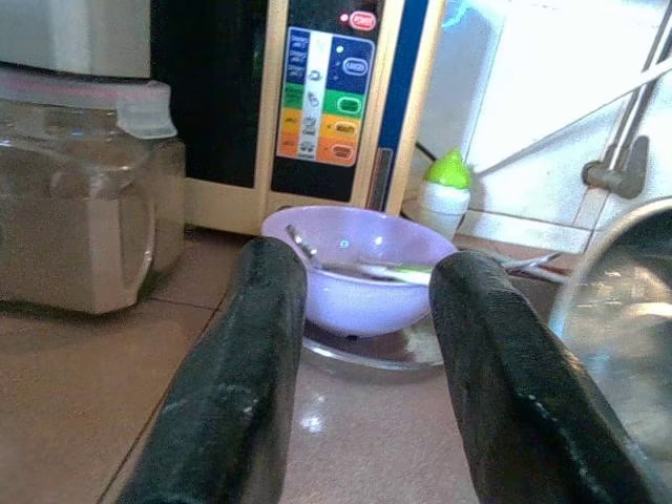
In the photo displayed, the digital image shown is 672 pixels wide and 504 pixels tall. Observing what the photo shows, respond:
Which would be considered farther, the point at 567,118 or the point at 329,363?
the point at 567,118

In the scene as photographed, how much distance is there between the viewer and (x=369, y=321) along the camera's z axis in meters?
0.255

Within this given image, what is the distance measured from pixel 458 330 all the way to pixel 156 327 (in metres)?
0.245

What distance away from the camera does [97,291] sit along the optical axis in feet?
0.848

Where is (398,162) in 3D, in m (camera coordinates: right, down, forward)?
(0.052, -0.076, 0.366)

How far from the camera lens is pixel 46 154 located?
228 millimetres

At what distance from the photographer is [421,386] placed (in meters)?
0.265

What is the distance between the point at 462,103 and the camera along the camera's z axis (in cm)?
50.1

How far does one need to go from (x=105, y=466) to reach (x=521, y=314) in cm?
19.6

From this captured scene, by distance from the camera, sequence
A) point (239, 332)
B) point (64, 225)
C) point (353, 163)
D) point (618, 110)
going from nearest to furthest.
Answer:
point (239, 332)
point (64, 225)
point (353, 163)
point (618, 110)

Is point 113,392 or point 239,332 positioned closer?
point 239,332

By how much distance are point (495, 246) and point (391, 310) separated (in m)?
0.340

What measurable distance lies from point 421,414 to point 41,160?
25.3cm

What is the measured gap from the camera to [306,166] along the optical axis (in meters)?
0.364

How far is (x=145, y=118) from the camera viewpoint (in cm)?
25.2

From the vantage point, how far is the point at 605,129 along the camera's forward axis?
19.93 inches

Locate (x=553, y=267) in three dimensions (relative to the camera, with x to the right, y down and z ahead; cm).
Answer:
(26.0, 2.0, 51.0)

